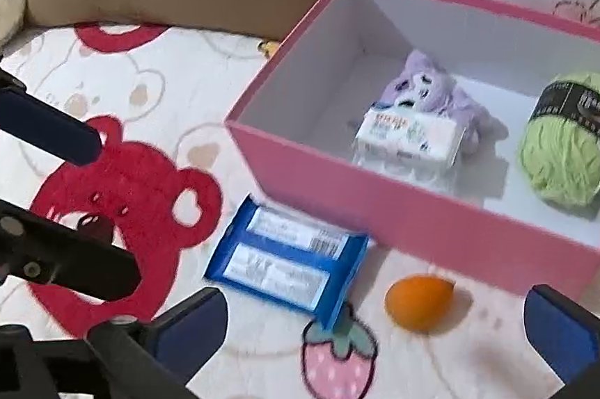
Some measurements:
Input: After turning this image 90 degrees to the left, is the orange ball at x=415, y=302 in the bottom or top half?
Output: top
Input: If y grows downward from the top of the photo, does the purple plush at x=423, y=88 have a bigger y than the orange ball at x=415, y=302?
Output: no
